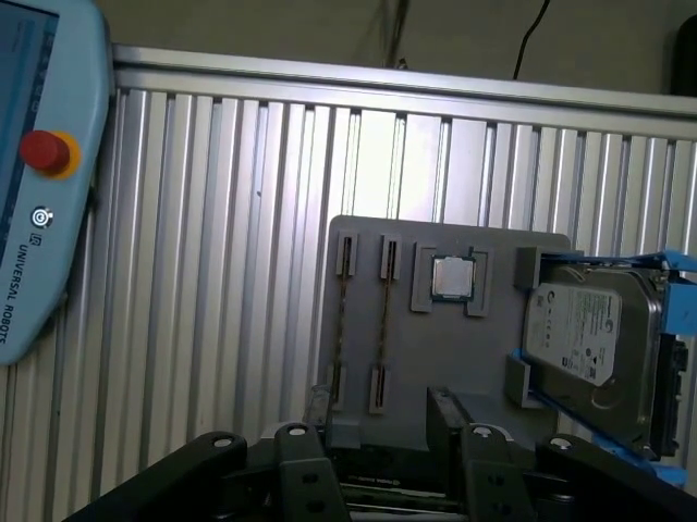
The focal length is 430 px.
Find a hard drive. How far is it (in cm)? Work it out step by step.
Pixel: (588, 347)
Edges: (595, 431), (614, 265)
Apparent size = √((614 - 595)² + (431 - 265)²) = 167 px
True size ≈ 10.2 cm
Depth = focal length × true size / apparent size = 430 × 10.2 / 167 = 26.3 cm
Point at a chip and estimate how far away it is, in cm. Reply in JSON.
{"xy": [451, 277], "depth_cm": 35.2}
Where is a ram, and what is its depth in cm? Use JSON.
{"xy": [383, 317], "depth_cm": 36.2}
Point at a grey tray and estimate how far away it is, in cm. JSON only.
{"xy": [480, 358], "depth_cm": 36.5}
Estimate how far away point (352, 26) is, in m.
0.753
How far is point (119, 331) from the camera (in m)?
0.370
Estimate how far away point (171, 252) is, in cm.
36.8
